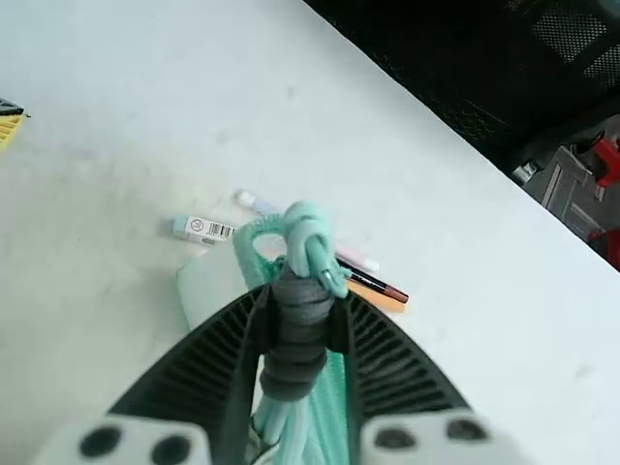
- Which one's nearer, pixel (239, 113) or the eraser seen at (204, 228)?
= eraser seen at (204, 228)
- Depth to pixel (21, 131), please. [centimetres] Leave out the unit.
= 33.6
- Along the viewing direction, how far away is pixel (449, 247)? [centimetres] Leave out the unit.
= 44.8
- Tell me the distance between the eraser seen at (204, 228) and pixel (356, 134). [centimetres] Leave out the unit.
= 19.2
